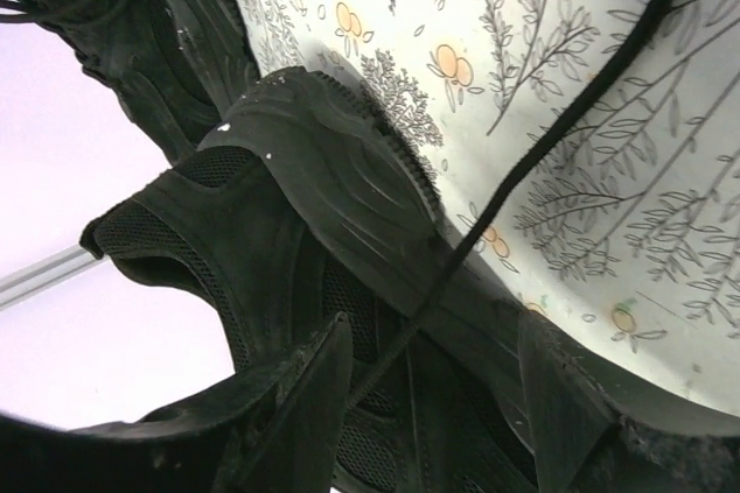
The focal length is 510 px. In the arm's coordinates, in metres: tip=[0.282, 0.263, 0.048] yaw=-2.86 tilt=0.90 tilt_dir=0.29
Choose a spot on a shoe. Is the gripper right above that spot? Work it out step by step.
Shoe: at (107, 13)
Where the gripper would land: (538, 253)
Offset right in the picture ≈ -0.230 m
Offset up in the picture ≈ 0.018 m
Picture right, in the arm's axes = (cos(yaw), sin(yaw)) = (cos(-2.86), sin(-2.86)) = (-0.961, -0.278)
Picture up, in the arm's axes = (-sin(yaw), cos(yaw)) = (0.278, -0.961)
Move = offset right × picture right + offset up × picture up = -0.230 × (-0.961, -0.278) + 0.018 × (0.278, -0.961) = (0.226, 0.047) m
Goal = tip + move = (0.282, 0.263) + (0.226, 0.047) = (0.508, 0.310) m
Distance to move = √(0.226² + 0.047²) = 0.231 m
Lined up (within 0.02 m)? 0.231 ≥ 0.02, so no
